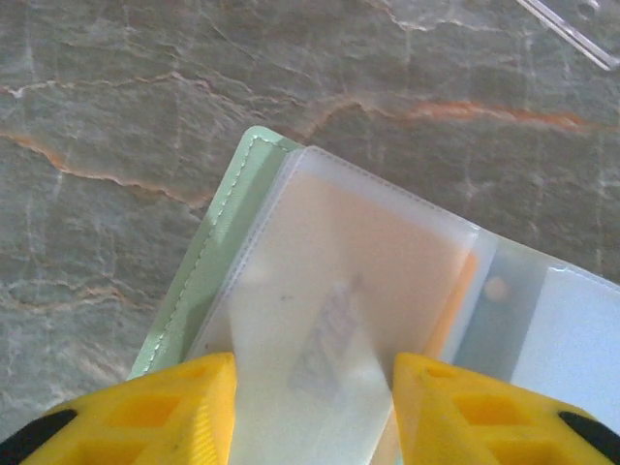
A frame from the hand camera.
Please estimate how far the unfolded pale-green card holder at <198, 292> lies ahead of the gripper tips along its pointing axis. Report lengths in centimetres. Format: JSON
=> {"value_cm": 1.8}
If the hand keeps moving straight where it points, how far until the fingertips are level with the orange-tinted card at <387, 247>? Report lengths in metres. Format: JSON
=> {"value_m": 0.021}
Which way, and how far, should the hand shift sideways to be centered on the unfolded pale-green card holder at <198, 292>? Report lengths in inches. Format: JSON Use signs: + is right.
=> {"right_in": -1.3}
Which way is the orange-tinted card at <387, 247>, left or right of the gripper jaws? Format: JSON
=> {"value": "right"}
